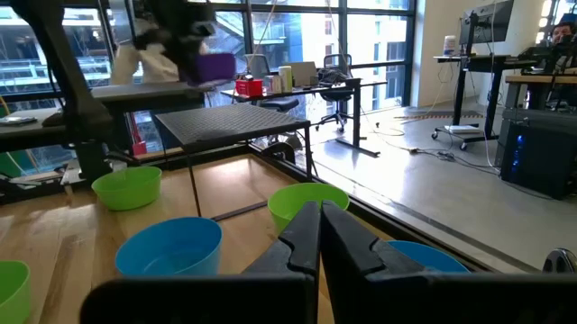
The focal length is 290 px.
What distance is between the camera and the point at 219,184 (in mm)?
624

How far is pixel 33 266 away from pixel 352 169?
2.828 m

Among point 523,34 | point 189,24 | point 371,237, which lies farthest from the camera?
point 523,34

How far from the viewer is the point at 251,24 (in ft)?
11.533

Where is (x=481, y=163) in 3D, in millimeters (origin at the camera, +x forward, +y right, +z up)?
(3005, 1952, 2)

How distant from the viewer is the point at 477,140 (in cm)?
345.5

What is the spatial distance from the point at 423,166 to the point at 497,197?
0.776 m

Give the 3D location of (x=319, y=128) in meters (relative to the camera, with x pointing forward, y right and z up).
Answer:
(4.389, 0.392, 0.529)

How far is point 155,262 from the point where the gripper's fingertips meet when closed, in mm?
349

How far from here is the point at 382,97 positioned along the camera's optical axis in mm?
5117

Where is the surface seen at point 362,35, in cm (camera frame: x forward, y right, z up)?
(452.6, 107.9, 199.3)

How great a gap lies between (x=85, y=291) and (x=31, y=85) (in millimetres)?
3328

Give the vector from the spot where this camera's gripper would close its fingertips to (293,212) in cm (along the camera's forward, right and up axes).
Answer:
(37.2, -1.0, -6.3)

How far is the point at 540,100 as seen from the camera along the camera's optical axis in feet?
7.953

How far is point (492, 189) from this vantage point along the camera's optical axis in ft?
8.032

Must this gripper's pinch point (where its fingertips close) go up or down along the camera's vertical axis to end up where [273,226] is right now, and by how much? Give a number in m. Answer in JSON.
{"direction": "down", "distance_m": 0.080}

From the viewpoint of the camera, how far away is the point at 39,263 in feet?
1.306

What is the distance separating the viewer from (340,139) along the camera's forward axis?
390.8 centimetres

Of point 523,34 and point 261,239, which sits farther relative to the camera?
point 523,34

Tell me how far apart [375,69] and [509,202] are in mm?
3248

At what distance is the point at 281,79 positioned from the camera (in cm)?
256.0

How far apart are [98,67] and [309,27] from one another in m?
2.529

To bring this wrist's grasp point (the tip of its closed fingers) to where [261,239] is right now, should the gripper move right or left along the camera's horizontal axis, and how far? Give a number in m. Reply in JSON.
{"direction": "left", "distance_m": 0.058}

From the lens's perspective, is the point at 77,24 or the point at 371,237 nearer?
the point at 371,237

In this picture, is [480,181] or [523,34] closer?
[480,181]

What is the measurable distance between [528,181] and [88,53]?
4257mm

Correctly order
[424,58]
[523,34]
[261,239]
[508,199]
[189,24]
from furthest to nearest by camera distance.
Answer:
[424,58] → [523,34] → [508,199] → [189,24] → [261,239]
